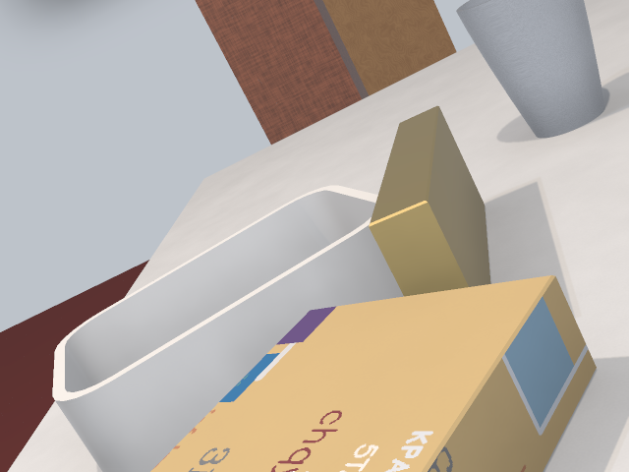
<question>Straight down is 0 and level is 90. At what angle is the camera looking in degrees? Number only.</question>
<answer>75</answer>
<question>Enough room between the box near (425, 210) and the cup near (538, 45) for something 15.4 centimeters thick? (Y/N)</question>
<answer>N</answer>
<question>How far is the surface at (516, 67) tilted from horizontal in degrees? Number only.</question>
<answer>81</answer>
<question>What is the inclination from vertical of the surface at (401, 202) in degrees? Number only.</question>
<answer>90</answer>
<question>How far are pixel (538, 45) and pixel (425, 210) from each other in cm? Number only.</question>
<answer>22.2</answer>
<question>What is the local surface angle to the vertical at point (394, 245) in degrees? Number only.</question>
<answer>0</answer>
